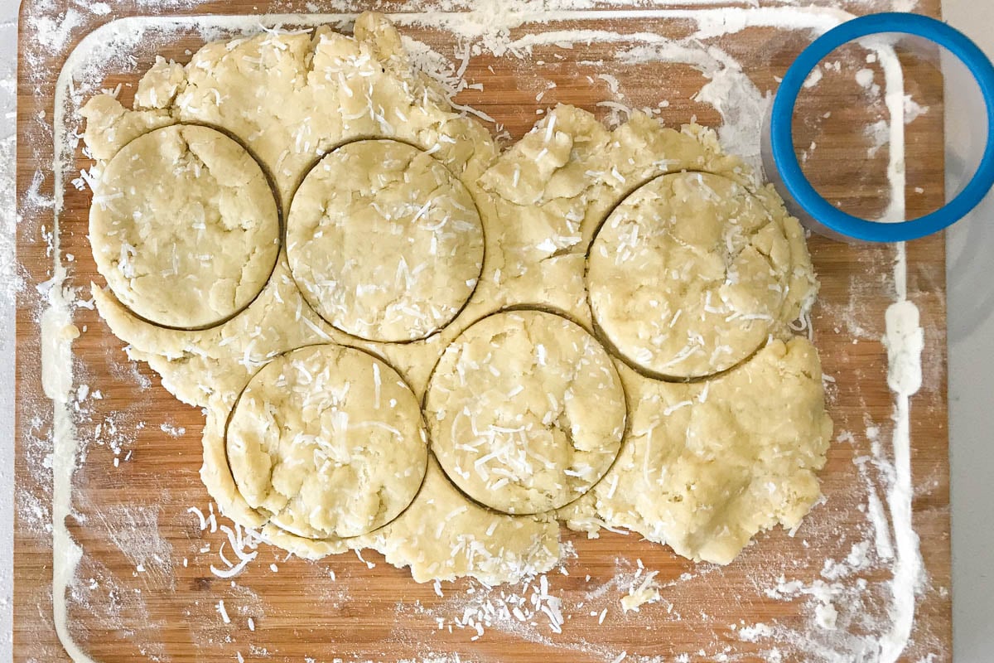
What is the direct line distance between the cut dough round near (526, 410) and the surface at (592, 305) in cm? about 5.1 centimeters
Tell me how far into the scene the surface at (868, 462) sits, measured from the camera. Use cm. about 35.1 centimeters
Would you say the cut dough round near (526, 410) lies more than 18 centimeters from where the camera is? (yes/no) yes
Can you tell how far the surface at (491, 281) is from the camera in cm? about 33.8 centimeters
So how far away from us is the surface at (592, 305) in this picture in cm? about 33.7 centimeters
Please report the distance between the lens and the surface at (652, 546). Use cm. about 35.0 centimeters
